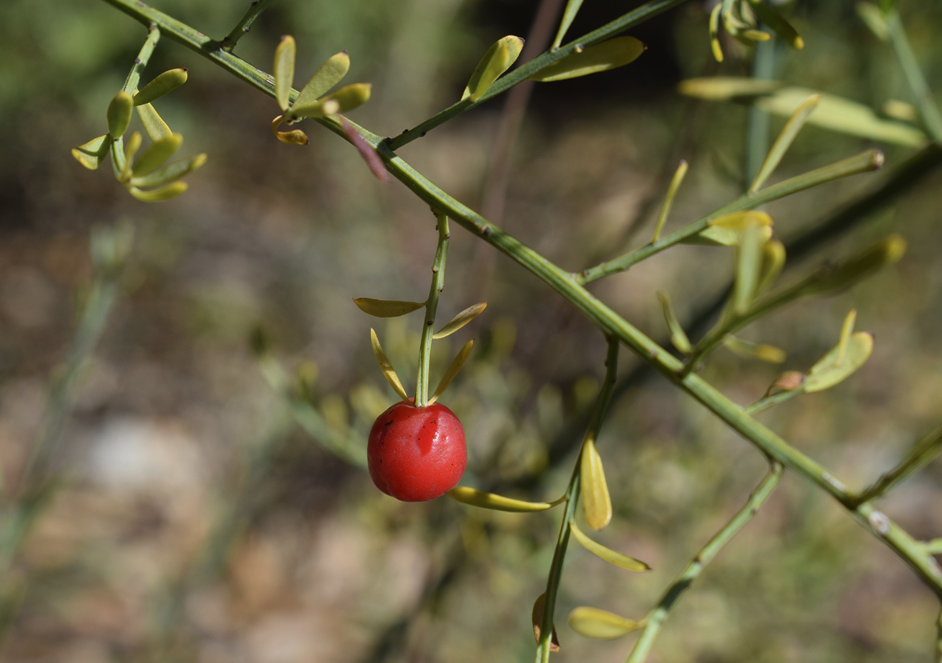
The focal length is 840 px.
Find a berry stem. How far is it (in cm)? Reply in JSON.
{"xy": [432, 310], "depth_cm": 6.0}
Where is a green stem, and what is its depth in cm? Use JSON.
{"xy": [737, 206], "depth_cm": 6.5}
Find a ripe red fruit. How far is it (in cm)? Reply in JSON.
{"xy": [416, 451], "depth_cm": 7.2}
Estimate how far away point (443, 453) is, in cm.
7.3
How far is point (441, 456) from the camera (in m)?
0.073
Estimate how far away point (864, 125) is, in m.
0.101
